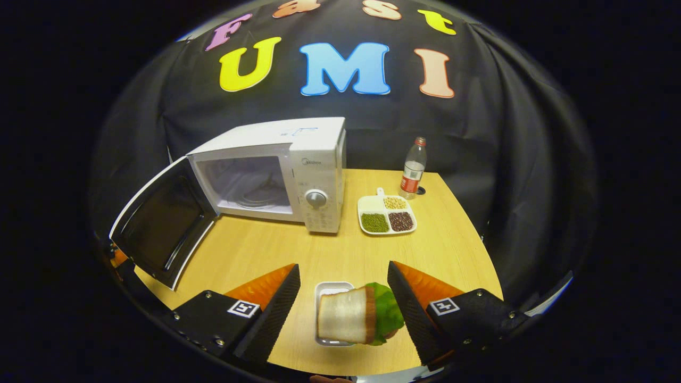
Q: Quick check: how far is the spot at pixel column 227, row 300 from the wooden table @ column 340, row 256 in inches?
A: 12.4 inches
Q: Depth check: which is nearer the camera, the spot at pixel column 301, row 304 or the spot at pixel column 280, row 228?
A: the spot at pixel column 301, row 304
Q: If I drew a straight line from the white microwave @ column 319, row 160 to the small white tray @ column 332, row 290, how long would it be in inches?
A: 10.9 inches
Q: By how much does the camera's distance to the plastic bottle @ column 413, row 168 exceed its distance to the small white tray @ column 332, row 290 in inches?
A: 6.6 inches
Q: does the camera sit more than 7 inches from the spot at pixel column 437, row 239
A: yes
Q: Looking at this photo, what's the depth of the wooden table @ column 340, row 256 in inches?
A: 14.1 inches
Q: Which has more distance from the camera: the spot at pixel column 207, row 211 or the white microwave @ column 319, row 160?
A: the spot at pixel column 207, row 211
